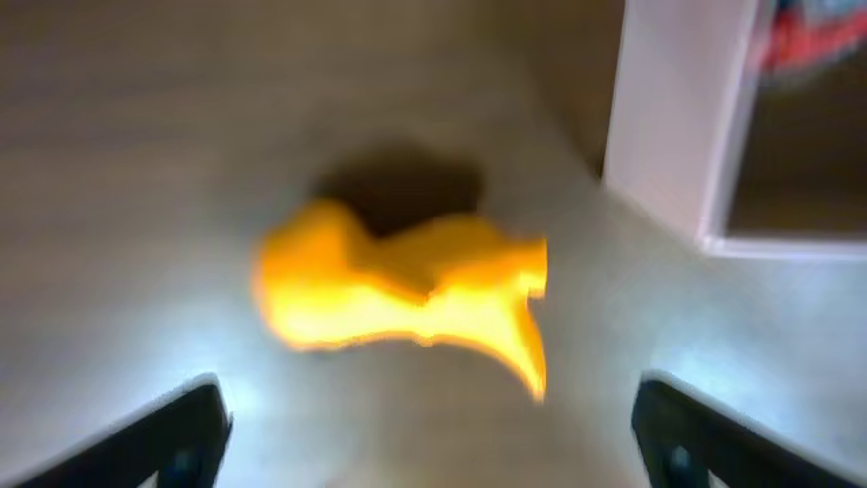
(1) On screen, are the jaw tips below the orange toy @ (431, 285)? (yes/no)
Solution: yes
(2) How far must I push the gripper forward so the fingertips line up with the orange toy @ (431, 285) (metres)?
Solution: 0.091 m
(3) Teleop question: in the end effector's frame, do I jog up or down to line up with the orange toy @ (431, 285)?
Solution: down
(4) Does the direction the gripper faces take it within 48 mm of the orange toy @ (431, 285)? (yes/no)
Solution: yes
